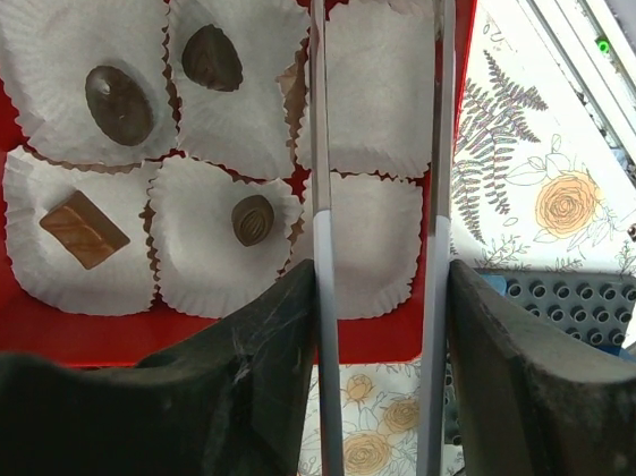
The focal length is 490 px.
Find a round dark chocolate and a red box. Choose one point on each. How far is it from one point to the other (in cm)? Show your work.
Round dark chocolate: pixel (211, 58), depth ≈ 21.9 cm
Red box: pixel (14, 323), depth ≈ 22.5 cm
Offset in the image plane ≈ 15.3 cm
Depth offset = 22.5 − 21.9 = 0.6 cm
Straight-line distance = √(offset in the image plane² + depth offset²) = √(15.3² + 0.6²) = 15.3 cm
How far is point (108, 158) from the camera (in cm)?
23.2
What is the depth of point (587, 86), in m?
0.297
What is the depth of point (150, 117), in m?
0.227
